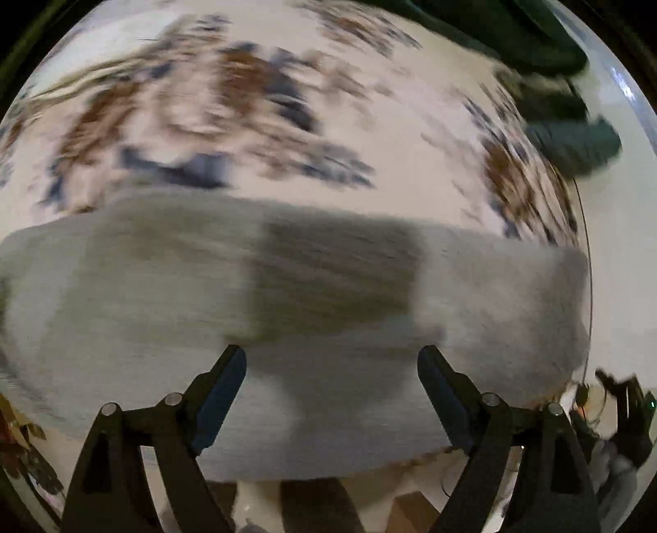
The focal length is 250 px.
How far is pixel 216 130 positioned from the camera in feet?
0.65

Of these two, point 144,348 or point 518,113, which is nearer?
point 144,348

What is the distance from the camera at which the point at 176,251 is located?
182 millimetres

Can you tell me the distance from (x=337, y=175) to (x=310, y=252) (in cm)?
7.9

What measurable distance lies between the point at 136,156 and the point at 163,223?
0.09 m

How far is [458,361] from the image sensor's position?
0.24 meters

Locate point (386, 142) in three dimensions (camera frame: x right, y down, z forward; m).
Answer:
(0.058, -0.148, 0.239)

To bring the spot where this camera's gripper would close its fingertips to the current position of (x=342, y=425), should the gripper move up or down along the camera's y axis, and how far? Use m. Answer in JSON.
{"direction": "down", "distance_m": 0.100}

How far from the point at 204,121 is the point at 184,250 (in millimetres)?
138

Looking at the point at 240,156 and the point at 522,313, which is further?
the point at 522,313

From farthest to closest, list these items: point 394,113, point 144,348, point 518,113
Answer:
point 518,113 > point 394,113 > point 144,348

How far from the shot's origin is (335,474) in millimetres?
197

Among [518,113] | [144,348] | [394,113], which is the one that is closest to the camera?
[144,348]

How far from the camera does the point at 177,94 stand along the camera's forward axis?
0.613ft

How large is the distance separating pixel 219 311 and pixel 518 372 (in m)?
0.38

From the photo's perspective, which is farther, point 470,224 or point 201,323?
point 470,224

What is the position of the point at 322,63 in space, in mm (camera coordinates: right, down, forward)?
(-12, -274, 231)

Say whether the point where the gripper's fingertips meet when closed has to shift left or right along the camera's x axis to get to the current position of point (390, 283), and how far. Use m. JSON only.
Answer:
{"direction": "right", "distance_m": 0.054}

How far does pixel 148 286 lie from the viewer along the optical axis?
0.17 metres

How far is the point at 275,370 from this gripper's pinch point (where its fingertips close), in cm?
8.9

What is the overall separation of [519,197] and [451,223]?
179 mm

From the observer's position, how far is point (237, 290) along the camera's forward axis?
0.19m

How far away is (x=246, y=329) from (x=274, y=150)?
163 millimetres

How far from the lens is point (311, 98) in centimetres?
22.3

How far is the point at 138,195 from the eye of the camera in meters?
0.17

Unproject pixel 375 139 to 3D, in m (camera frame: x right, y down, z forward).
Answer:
(0.047, -0.149, 0.236)

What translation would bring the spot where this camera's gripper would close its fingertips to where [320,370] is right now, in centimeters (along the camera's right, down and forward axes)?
(-0.9, 4.3, 7.3)
